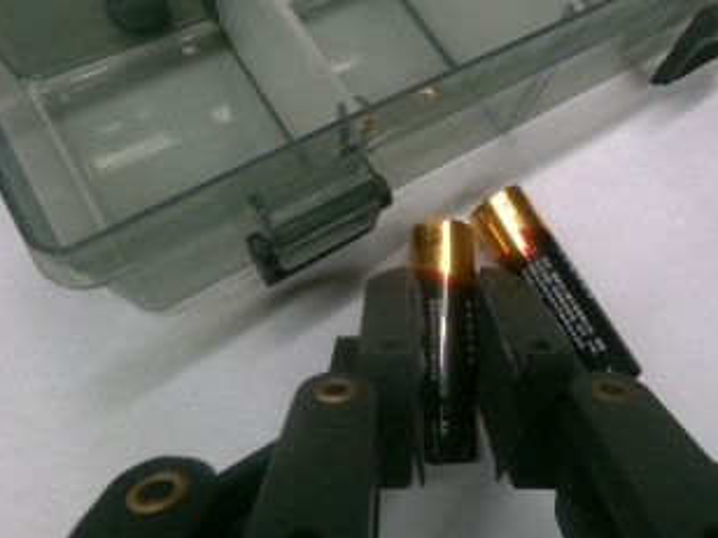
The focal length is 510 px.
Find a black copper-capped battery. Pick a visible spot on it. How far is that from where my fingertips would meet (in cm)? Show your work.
Where the fingertips would meet: pixel (439, 313), depth ≈ 11.4 cm
Black copper-capped battery: pixel (441, 245), depth ≈ 9.1 cm
Forward = object depth − fingertip depth = 9.1 − 11.4 = -2.3 cm
Right of the fingertips ≈ -0.1 cm
Down from the fingertips ≈ -1.4 cm
Straight-line distance = √(forward² + right² + down²) = √((-2.3)² + (-0.1)² + (-1.4)²) = 2.7 cm
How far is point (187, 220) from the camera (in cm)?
7.6
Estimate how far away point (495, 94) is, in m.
0.098
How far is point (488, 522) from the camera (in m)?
0.105
